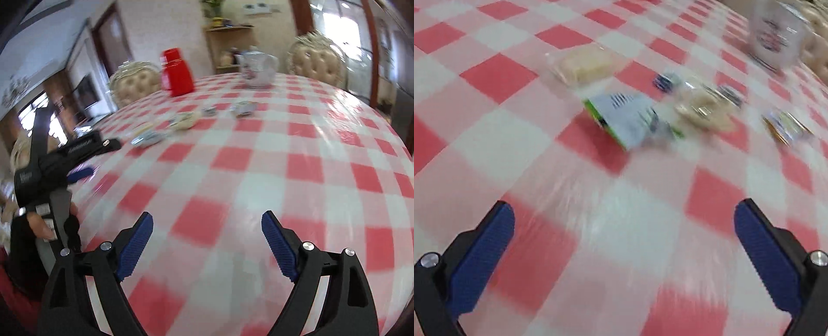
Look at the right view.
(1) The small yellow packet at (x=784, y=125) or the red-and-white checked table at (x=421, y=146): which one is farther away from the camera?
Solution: The small yellow packet
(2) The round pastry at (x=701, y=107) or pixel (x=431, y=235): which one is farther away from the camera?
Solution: The round pastry at (x=701, y=107)
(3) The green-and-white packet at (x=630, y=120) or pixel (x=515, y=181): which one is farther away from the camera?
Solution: The green-and-white packet at (x=630, y=120)
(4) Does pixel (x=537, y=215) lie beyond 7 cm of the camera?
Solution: Yep
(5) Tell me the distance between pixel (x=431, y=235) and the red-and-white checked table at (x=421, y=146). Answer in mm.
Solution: 68 mm
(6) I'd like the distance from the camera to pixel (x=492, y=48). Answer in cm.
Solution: 24.0 cm
